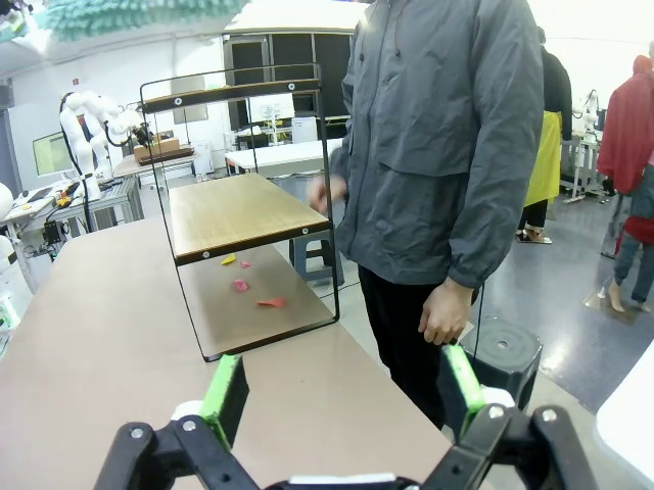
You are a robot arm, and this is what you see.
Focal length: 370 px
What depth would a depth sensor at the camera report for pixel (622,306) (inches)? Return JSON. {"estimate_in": 68.3}
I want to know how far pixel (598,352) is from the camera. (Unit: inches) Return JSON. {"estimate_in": 57.4}
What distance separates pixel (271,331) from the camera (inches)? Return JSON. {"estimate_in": 21.2}
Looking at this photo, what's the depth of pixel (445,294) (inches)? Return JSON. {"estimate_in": 21.5}
